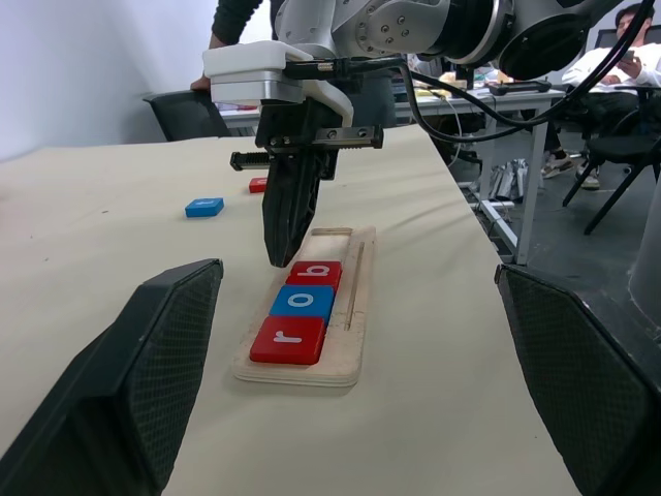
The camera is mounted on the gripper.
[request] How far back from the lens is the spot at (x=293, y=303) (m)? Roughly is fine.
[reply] About 0.21 metres.
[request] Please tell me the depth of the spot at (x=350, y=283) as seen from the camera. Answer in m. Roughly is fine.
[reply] About 0.23 metres.
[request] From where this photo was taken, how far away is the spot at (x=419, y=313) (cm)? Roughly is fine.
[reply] About 21 centimetres.
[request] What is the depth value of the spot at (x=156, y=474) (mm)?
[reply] About 65 millimetres.
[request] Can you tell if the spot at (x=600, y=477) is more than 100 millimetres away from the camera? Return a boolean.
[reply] False
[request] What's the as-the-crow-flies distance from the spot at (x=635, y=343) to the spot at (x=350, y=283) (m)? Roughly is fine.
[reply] About 0.17 metres.
